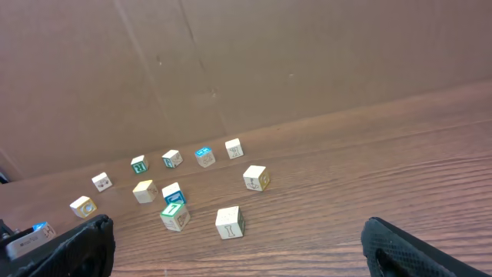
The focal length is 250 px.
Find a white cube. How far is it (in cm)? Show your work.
Location: (229, 221)
Edges: (227, 207), (232, 238)
Apparent size = √((232 - 227)² + (238 - 207)²) = 31 px
Actual size ≈ 4.0 cm
Distance = focal length × actual size / apparent size = 250 × 4.0 / 31 = 32.3 cm
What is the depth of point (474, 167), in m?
0.326
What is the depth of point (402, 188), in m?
0.327
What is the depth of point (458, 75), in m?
0.540
